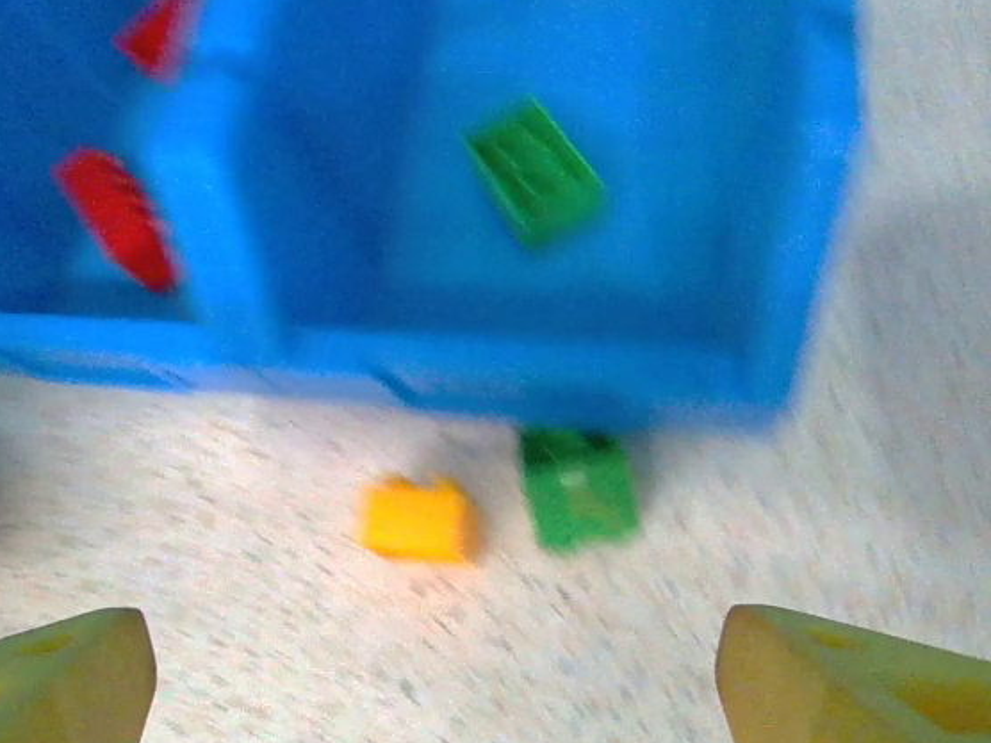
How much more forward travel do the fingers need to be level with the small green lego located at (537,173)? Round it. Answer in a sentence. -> Ignoring sideways offset, the small green lego located at (537,173) is ahead of the fingertips along the tool axis by 19 centimeters.
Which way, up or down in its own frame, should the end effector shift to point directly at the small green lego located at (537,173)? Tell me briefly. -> It's up in the gripper's frame.
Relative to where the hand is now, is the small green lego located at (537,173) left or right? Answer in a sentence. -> With respect to the fingers, the small green lego located at (537,173) is located on the right.
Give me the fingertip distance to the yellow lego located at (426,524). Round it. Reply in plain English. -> Straight-line range from the fingertips to the yellow lego located at (426,524): 12 centimeters.
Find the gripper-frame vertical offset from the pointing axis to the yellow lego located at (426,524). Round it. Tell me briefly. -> Move the gripper 6 centimeters down.
